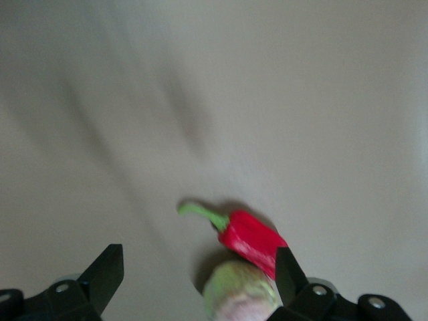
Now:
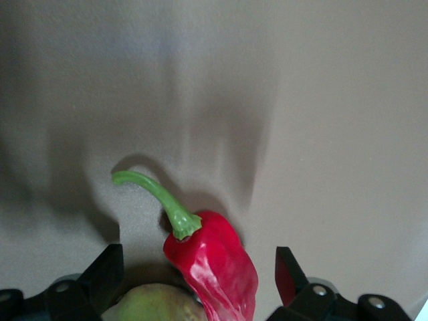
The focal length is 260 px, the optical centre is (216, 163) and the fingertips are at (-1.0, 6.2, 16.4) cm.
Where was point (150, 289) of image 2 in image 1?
[224, 267]
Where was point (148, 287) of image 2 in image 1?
[223, 266]
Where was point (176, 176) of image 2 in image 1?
[210, 199]
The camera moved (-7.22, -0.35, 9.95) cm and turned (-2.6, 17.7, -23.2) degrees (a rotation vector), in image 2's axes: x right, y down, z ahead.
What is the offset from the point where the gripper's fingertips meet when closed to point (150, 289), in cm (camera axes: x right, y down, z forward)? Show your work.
In image 1: (224, 267)
Lens distortion: small
Without the rotation = (224, 267) rotated by (2.6, -17.7, 23.2) degrees = (102, 238)
Parallax in y = 238 − 289 = -51 px
Pixels from centre = 238 − 163 = 75 px
Depth = (focal length × move down − pixels from centre × move ahead) ÷ parallax = (260 × (-0.35) − 75 × 9.95) ÷ (-51) = (-91 − 746.25) ÷ (-51) = -837.25 ÷ (-51) = 16.4 cm
Right of the camera ≈ -4.2 cm
Down from the camera ≈ 8.1 cm
Offset = (right, down, depth) − fingertips = (-4.2, 8.1, 16.4) − (-1.0, 6.2, 16.4) = (-3.2, 1.9, 0.0) cm
Between the fingers? maybe
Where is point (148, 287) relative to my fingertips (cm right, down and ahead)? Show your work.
In image 1: (223, 266)
Lens distortion: small
Without the rotation = (223, 266) rotated by (2.6, -17.7, 23.2) degrees = (102, 237)
Parallax in y = 237 − 287 = -50 px
Pixels from centre = 237 − 163 = 74 px
Depth = (focal length × move down − pixels from centre × move ahead) ÷ parallax = (260 × (-0.35) − 74 × 9.95) ÷ (-50) = (-91 − 736.3) ÷ (-50) = -827.3 ÷ (-50) = 16.5 cm
Right of the camera = (x − centre x) × depth ÷ focal length = (148 − 216) × 16.5 ÷ 260 = -4.3 cm
Down from the camera = (y − centre y) × depth ÷ focal length = (287 − 163) × 16.5 ÷ 260 = 7.9 cm
Offset = (right, down, depth) − fingertips = (-4.3, 7.9, 16.5) − (-1.0, 6.2, 16.4) = (-3.3, 1.7, 0.1) cm
Between the fingers? maybe
